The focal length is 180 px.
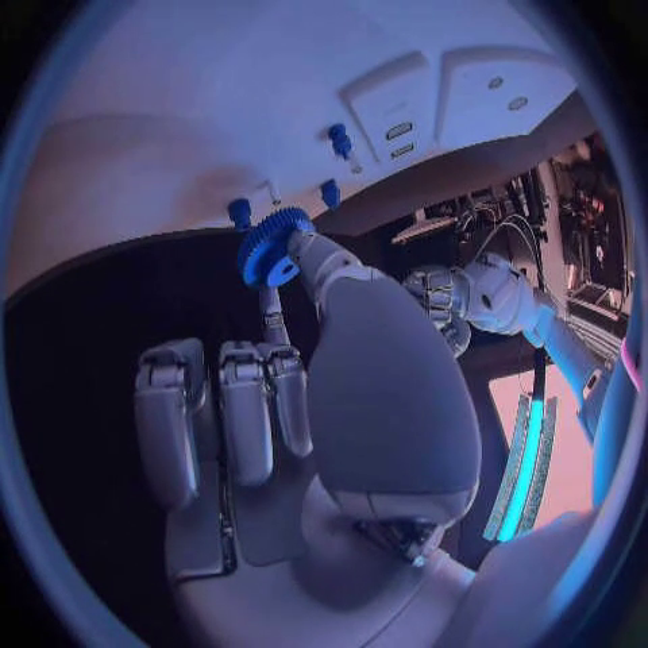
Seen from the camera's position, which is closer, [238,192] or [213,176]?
[213,176]

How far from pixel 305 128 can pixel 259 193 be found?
0.074 metres

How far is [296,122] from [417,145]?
0.416ft

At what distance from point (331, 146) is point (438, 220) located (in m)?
1.529

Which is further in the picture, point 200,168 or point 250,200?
point 250,200

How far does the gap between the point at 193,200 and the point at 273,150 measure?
7.1 centimetres

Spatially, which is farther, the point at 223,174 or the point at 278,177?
the point at 278,177

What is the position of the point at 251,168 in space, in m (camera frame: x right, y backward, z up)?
(-0.052, -0.115, 0.096)

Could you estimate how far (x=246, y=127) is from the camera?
7.8 centimetres

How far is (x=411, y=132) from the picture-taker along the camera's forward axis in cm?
11.2

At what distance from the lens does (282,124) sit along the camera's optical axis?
0.088 meters

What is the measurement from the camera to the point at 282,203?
0.633 feet

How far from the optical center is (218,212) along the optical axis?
0.484 feet

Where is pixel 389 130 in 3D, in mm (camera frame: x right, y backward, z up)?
(56, -107, 124)

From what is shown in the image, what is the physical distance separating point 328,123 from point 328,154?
3.8cm

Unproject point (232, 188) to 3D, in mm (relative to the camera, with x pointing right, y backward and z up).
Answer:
(-72, -127, 91)

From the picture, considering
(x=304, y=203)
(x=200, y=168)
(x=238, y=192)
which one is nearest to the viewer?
(x=200, y=168)

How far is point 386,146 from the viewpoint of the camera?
0.419 ft

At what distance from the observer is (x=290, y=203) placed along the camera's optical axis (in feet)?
0.664

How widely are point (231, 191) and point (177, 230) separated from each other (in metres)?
0.063

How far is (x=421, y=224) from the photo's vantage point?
4.215ft

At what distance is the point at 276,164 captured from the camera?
4.88 inches

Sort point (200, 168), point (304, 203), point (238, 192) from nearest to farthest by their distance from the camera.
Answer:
point (200, 168) → point (238, 192) → point (304, 203)
